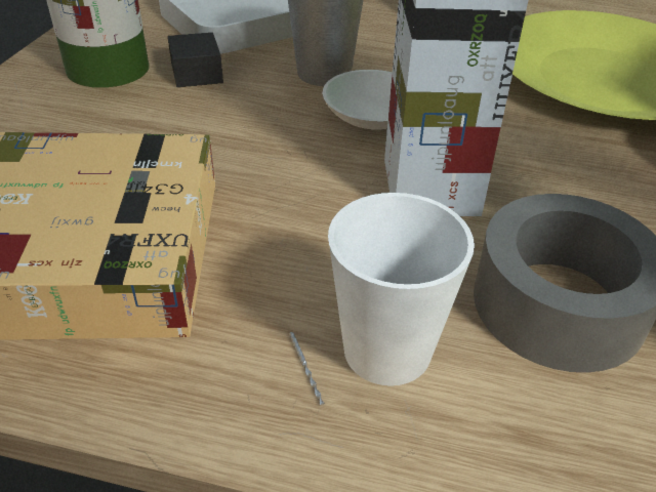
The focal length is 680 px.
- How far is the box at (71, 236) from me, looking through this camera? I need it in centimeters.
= 40.9
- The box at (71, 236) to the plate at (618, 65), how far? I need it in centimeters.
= 56.6
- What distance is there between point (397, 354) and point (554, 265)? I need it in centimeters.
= 16.5
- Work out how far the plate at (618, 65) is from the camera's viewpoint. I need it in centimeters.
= 69.1
